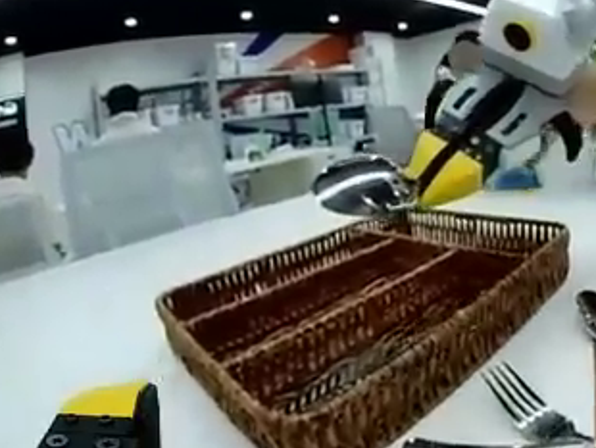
**Question:** Find the distance between the surface at (389, 93) and the camera. Use m. No need to be exact.
**Answer:** 5.35 metres

**Question:** Tell me which of the surface at (85, 225) and the surface at (306, 95) sits nearer to the lens.
**Answer:** the surface at (85, 225)

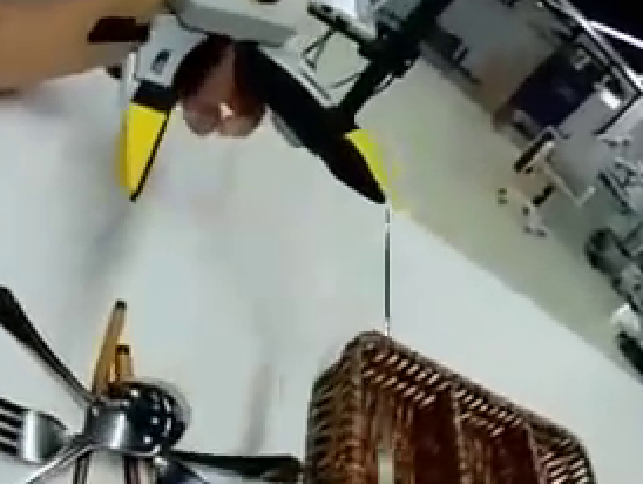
**Question:** Find the distance between the surface at (543, 200) and the camera. Use m. No need to be exact.
**Answer:** 4.28 metres

**Question:** Tell me which of the surface at (498, 421) and the surface at (350, 400) sits nearer to the lens.
**Answer:** the surface at (350, 400)

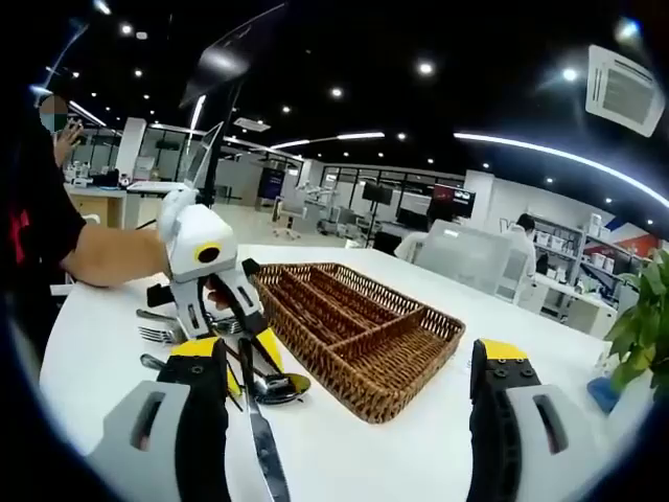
**Question:** Find the distance between the surface at (363, 425) and the camera. Use m. No need to be exact.
**Answer:** 0.17 metres

**Question:** Tell me which of the surface at (186, 209) and the surface at (490, 270) sits nearer to the lens.
**Answer:** the surface at (186, 209)

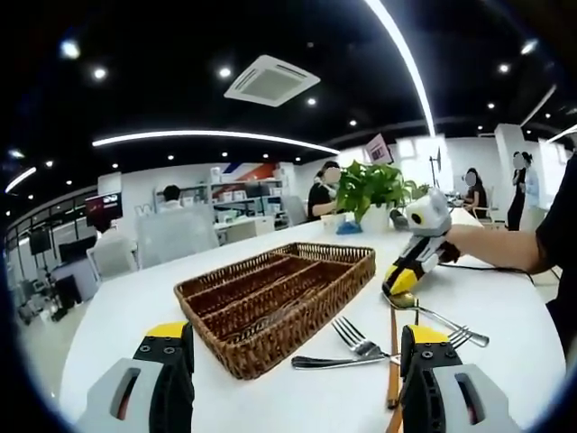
**Question:** Find the distance between the surface at (237, 216) and the camera. Use m. No need to be exact.
**Answer:** 3.78 metres

**Question:** Tell me which of the surface at (444, 248) and the surface at (286, 78) sits nearer to the lens.
**Answer:** the surface at (444, 248)

